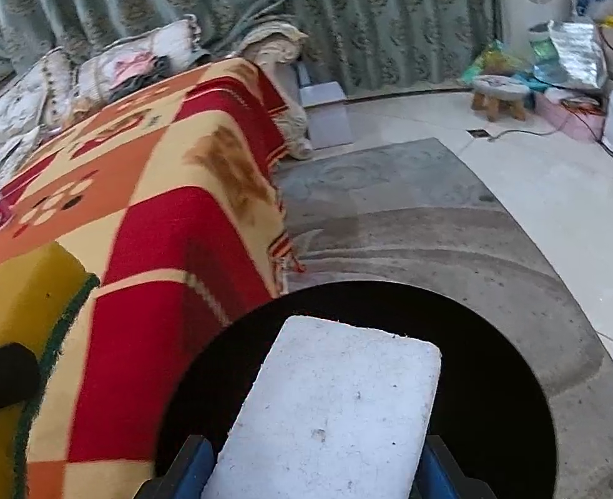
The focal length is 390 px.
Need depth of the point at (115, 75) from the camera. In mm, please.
1324 mm
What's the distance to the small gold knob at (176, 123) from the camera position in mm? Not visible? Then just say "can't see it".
can't see it
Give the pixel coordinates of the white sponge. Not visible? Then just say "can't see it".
(318, 471)
